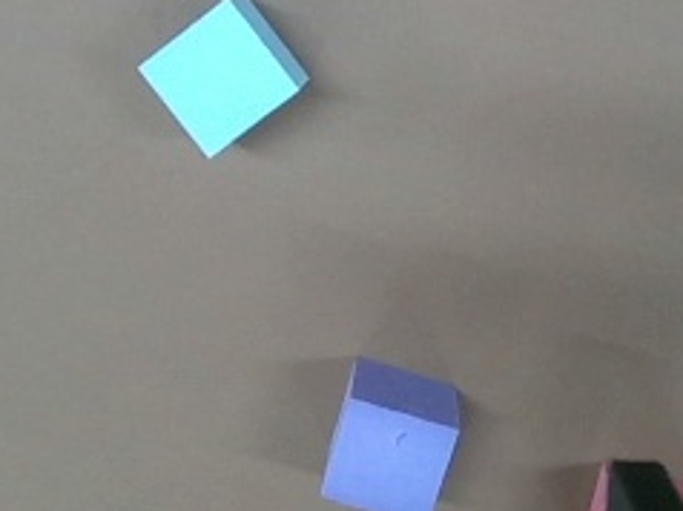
> If the arm slides the purple cube at column 400, row 420 to the right in the image, does that move it toward or away from the light blue block at column 228, row 70?
away from
> If a cursor moved straight across the picture from left to right, would it pass the light blue block at column 228, row 70 before the purple cube at column 400, row 420?
yes
